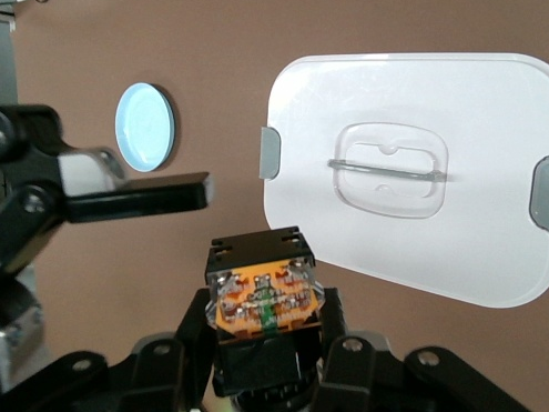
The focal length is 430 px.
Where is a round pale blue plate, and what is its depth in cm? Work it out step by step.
Pixel: (143, 116)
Edges: (145, 83), (145, 171)
Apparent size = 171 − 83 = 88 px
Real size ≈ 18.5 cm
Depth = focal length × real size ÷ apparent size = 430 × 18.5 ÷ 88 = 90.4 cm
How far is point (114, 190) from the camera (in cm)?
22.4
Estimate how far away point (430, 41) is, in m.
0.575
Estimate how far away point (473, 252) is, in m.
0.416
